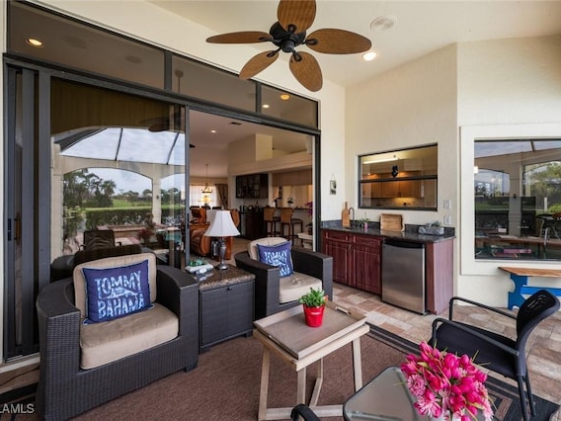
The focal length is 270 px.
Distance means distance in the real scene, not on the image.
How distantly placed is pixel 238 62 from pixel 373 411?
3767mm

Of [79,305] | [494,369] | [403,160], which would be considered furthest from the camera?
[403,160]

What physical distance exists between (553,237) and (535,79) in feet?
6.65

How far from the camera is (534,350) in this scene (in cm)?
253

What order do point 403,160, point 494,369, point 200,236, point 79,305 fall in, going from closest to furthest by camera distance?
point 494,369 < point 79,305 < point 403,160 < point 200,236

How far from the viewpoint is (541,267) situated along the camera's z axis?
3413 mm

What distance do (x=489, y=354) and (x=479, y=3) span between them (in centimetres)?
340

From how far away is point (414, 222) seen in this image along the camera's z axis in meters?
4.07

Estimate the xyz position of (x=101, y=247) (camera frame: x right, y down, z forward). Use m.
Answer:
(-1.78, 0.37, 2.68)

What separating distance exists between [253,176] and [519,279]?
7.39 metres

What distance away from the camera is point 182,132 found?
3065 mm

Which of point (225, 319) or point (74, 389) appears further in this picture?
point (225, 319)

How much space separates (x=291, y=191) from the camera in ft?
29.7

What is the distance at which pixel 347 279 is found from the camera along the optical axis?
4265mm

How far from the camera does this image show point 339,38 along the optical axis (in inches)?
77.4

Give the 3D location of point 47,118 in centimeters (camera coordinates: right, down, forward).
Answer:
(-198, -79, 230)

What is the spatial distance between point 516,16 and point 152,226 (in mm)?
4706

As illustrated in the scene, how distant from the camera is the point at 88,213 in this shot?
256cm

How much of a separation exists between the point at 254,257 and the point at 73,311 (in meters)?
1.78

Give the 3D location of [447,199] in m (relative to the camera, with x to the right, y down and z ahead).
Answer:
(2.31, -0.16, 3.68)

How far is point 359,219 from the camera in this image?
479 cm

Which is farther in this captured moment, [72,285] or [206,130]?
[206,130]

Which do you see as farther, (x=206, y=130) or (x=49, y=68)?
(x=206, y=130)
